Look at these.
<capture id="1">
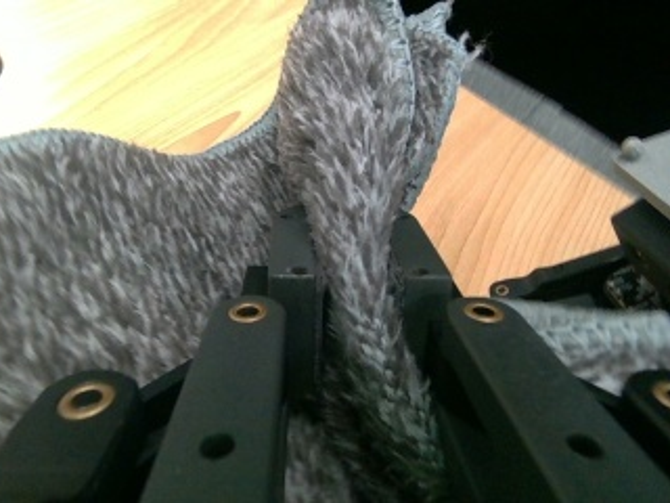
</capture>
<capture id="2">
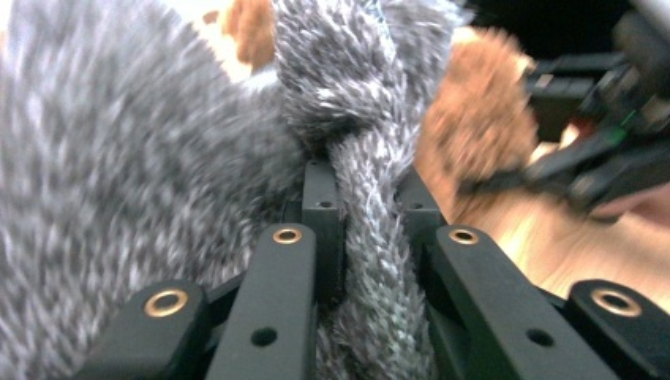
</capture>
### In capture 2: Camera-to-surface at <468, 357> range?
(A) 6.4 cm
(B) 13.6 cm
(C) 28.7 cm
A

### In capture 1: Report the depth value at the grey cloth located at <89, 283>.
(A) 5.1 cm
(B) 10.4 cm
B

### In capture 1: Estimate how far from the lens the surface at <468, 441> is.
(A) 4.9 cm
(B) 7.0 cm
B

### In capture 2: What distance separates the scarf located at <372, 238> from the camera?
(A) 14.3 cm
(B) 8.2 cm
B

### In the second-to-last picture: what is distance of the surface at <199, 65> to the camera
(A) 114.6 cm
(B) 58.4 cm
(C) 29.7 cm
C

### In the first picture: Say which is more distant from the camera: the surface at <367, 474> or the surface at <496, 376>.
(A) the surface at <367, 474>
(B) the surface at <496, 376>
A

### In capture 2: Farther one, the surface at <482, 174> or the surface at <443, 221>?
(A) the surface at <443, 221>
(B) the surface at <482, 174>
B

